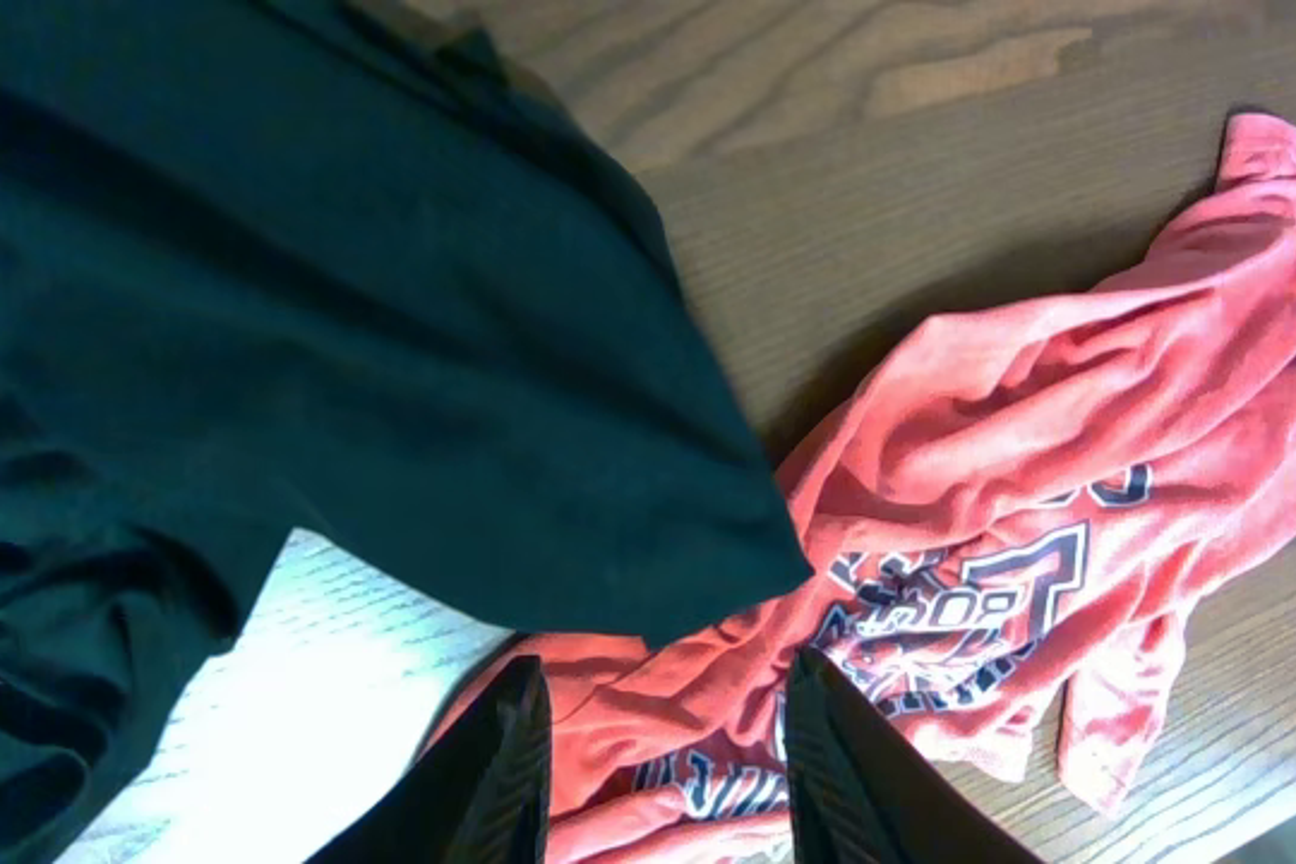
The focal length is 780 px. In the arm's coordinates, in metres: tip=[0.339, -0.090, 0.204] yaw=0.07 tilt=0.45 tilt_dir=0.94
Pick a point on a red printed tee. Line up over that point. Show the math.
Red printed tee: at (1093, 442)
Spot straight below the gripper: (502, 475)
Gap right in the image ≈ 0.255 m
Gap up in the image ≈ 0.007 m
Image right, in the arm's axes = (cos(yaw), sin(yaw)) = (cos(0.07), sin(0.07)) = (0.998, 0.070)
Image up, in the arm's axes = (-sin(yaw), cos(yaw)) = (-0.070, 0.998)
Move = gap right × image right + gap up × image up = 0.255 × (0.998, 0.070) + 0.007 × (-0.070, 0.998) = (0.254, 0.025) m
New position = tip + move = (0.339, -0.090) + (0.254, 0.025) = (0.593, -0.065) m
Distance to move = √(0.254² + 0.025²) = 0.255 m
Already lined up (within 0.02 m)? 0.255 ≥ 0.02, so no
